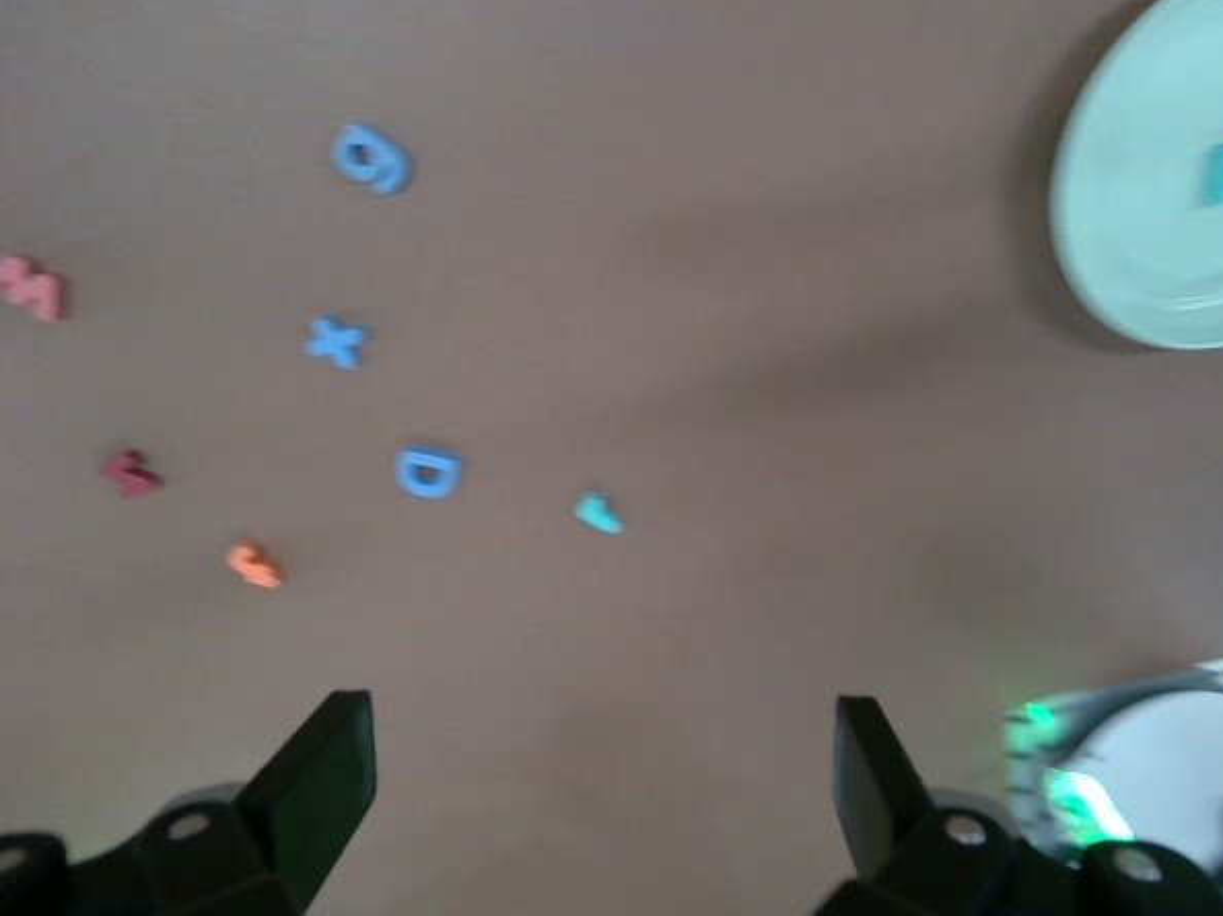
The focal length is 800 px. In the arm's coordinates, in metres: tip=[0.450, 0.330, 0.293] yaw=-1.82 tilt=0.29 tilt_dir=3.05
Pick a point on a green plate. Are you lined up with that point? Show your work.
Green plate: pixel (1182, 175)
Going straight down, the gripper lands at: (612, 322)
Error right in the image ≈ 0.304 m
Error up in the image ≈ 0.075 m
Image right, in the arm's axes = (cos(yaw), sin(yaw)) = (cos(-1.82), sin(-1.82)) = (-0.247, -0.969)
Image up, in the arm's axes = (-sin(yaw), cos(yaw)) = (0.969, -0.247)
Move = error right * image right + error up * image up = 0.304 * (-0.247, -0.969) + 0.075 * (0.969, -0.247) = (-0.002, -0.313) m
New position = tip + move = (0.450, 0.330) + (-0.002, -0.313) = (0.448, 0.017) m
Length of the move = sqrt((-0.002)^2 + (-0.313)^2) = 0.313 m
Lined up (within 0.02 m)? 0.313 >= 0.02, so no
